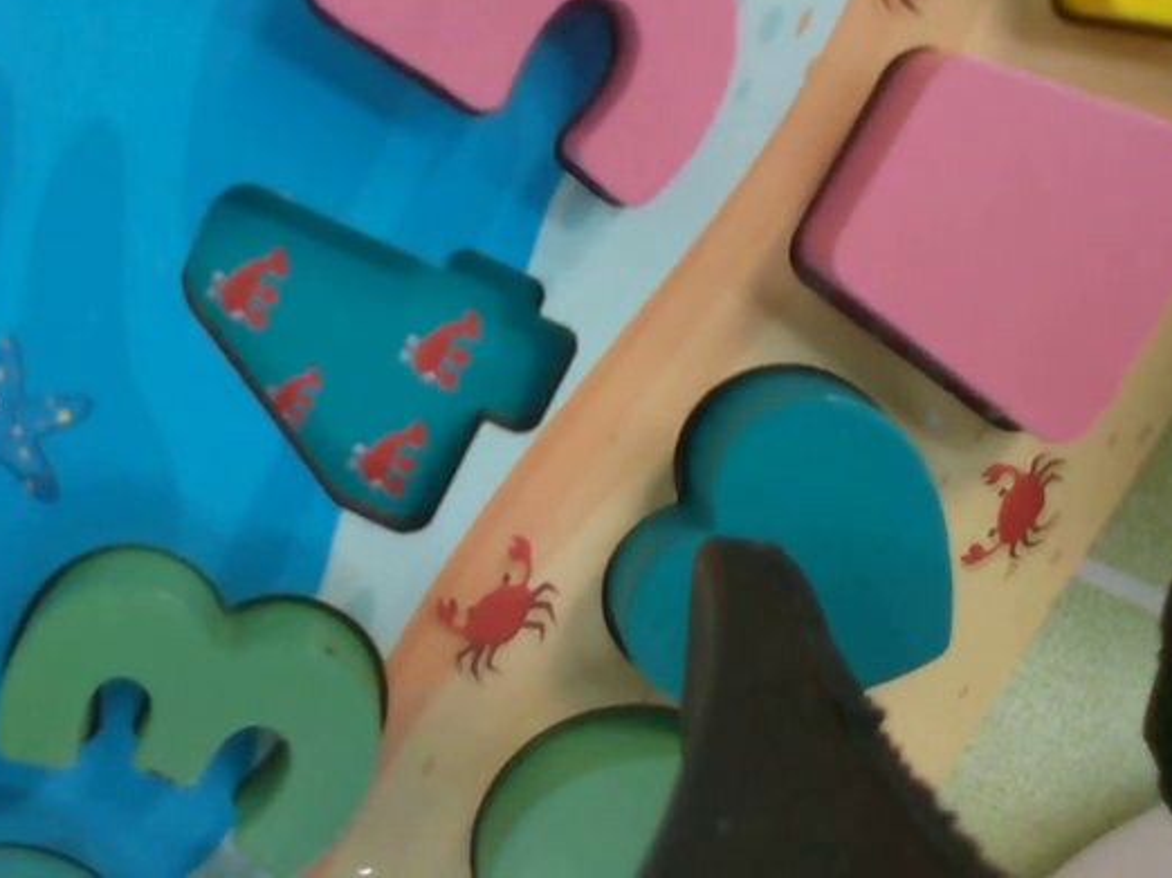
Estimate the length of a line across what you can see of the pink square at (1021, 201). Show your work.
True span ≈ 2.9 cm
Edge pixels: (927, 369), (1083, 93)
Span in the image = √((1083 - 927)² + (369 - 93)²) = 317 px
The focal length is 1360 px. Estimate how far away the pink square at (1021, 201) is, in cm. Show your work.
Distance = focal length · true span / span in the image = 1360 · 2.9 / 317 = 12.4 cm
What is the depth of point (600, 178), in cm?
12.5
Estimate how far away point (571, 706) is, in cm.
14.6
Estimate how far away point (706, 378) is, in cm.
13.7
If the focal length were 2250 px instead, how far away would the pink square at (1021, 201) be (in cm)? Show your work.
Distance = focal length · true span / span in the image = 2250 · 2.9 / 317 = 20.6 cm
